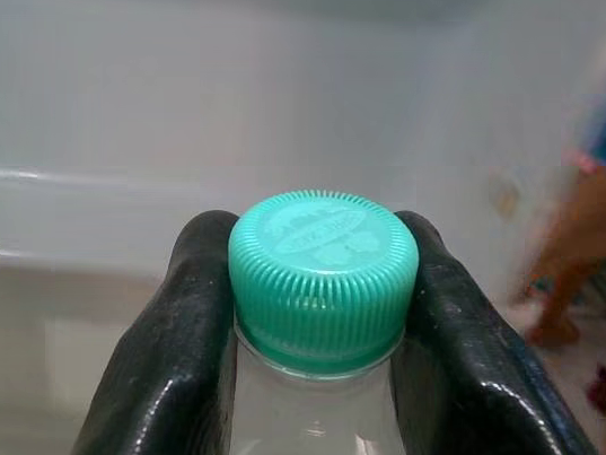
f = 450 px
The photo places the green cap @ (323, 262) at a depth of sixty-eight millimetres.
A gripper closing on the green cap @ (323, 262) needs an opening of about twenty-eight millimetres.
